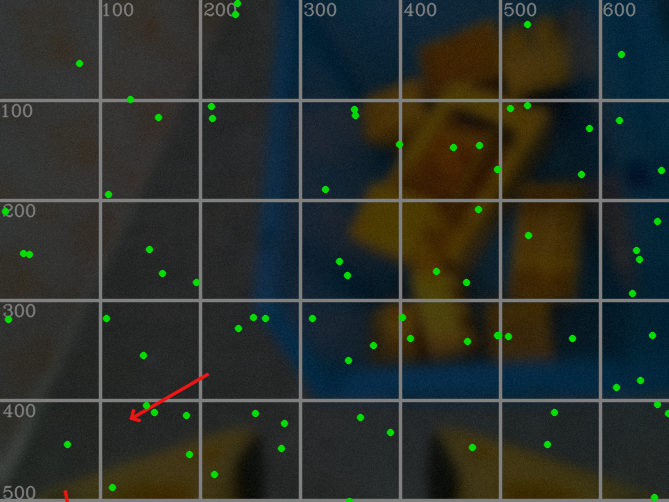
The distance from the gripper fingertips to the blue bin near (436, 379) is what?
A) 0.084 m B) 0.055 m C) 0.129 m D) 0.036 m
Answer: C
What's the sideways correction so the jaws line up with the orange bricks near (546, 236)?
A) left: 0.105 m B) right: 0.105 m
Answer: B
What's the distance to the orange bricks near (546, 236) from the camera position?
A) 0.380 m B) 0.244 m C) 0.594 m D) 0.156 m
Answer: B
